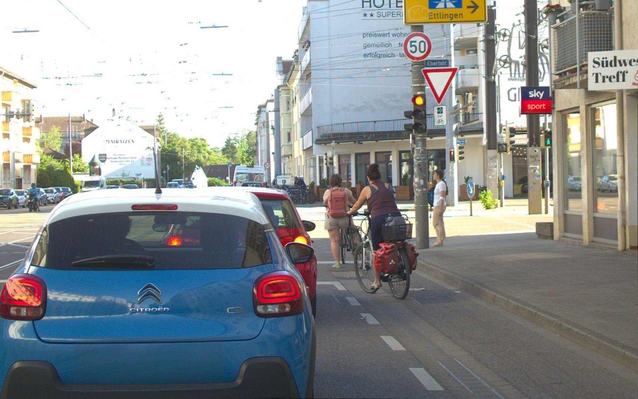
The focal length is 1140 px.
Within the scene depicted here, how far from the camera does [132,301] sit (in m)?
5.59

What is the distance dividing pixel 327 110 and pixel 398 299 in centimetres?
5938

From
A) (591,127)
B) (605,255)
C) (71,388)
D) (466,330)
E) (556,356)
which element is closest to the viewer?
(71,388)

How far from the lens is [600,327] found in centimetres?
1062

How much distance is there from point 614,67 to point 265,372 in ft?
43.9

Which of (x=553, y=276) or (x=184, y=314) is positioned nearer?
(x=184, y=314)

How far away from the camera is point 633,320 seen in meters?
11.1

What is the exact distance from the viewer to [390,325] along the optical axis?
1250 centimetres

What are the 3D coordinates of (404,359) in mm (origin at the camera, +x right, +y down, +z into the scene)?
(762, 1422, 9937)

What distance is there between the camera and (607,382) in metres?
8.50

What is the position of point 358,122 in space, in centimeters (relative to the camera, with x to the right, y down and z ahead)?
(271, -471, 7393)

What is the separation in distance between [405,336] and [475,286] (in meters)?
4.20

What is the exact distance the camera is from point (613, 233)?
66.5 ft

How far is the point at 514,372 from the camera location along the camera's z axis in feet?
30.2

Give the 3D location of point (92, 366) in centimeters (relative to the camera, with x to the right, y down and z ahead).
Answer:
(-108, 82, 551)

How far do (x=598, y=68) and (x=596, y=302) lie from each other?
7.27 meters

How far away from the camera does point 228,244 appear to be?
5.75 metres

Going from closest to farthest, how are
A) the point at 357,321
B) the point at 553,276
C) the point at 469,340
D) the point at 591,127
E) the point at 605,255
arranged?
the point at 469,340 < the point at 357,321 < the point at 553,276 < the point at 605,255 < the point at 591,127

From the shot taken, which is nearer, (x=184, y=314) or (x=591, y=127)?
(x=184, y=314)

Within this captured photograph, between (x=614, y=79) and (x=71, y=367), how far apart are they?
13.8m

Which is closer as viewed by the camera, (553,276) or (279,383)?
(279,383)

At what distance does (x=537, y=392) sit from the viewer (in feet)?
27.0

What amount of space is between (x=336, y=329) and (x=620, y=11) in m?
9.73
